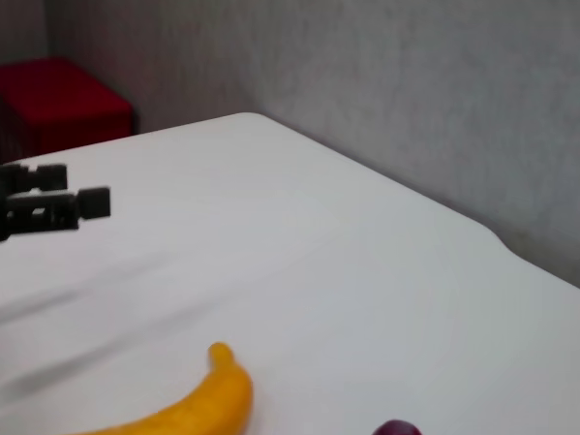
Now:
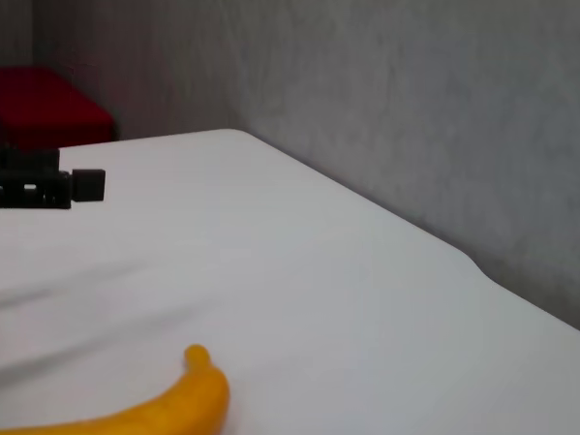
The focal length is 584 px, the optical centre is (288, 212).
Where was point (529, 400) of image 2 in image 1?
[554, 378]
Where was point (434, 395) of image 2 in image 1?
[457, 378]
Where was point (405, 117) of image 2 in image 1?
[419, 92]
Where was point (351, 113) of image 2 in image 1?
[364, 90]
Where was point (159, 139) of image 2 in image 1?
[175, 130]
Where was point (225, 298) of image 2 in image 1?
[246, 291]
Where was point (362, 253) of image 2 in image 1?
[382, 234]
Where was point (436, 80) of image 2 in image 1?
[449, 53]
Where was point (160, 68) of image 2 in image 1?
[172, 53]
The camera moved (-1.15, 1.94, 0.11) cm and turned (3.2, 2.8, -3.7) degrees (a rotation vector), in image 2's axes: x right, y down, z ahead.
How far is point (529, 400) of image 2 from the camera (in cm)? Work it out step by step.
Same point in image 1: (554, 378)
Lens distortion: small
With the camera's turn undone = (554, 378) rotated by (-3.2, -2.8, 3.7) degrees = (513, 426)
Shift in y = 426 - 400 = 26 px
Pixels from centre = 426 - 212 = 214 px
Depth = (focal length * move down - pixels from centre * move ahead) / shift = (584 * 1.94 - 214 * 0.11) / 26 = (1132.96 - 23.54) / 26 = 1109.42 / 26 = 42.7 cm
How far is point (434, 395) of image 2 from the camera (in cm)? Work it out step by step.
Same point in image 1: (457, 378)
Lens distortion: small
With the camera's turn undone = (457, 378) rotated by (-3.2, -2.8, 3.7) degrees = (417, 421)
Shift in y = 421 - 395 = 26 px
Pixels from centre = 421 - 212 = 209 px
Depth = (focal length * move down - pixels from centre * move ahead) / shift = (584 * 1.94 - 209 * 0.11) / 26 = (1132.96 - 22.99) / 26 = 1109.97 / 26 = 42.7 cm
